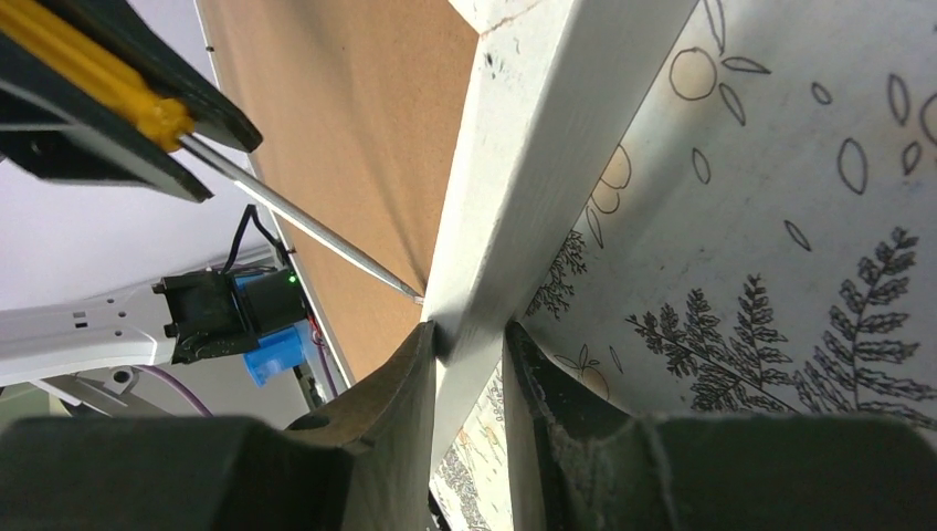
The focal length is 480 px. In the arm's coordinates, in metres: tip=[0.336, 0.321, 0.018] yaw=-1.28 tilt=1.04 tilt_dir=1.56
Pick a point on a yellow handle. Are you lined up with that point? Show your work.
Yellow handle: at (40, 32)
Spot straight below the gripper: (505, 315)
Offset right in the picture ≈ -0.087 m
Offset up in the picture ≈ 0.080 m
Picture right, in the arm's axes = (cos(yaw), sin(yaw)) = (cos(-1.28), sin(-1.28)) = (0.287, -0.958)
Picture up, in the arm's axes = (-sin(yaw), cos(yaw)) = (0.958, 0.287)
Move = offset right · picture right + offset up · picture up = -0.087 · (0.287, -0.958) + 0.080 · (0.958, 0.287) = (0.052, 0.106) m
Target = tip + move = (0.336, 0.321) + (0.052, 0.106) = (0.388, 0.427) m
Length of the move = √(0.052² + 0.106²) = 0.118 m
Lined up (within 0.02 m)? 0.118 ≥ 0.02, so no
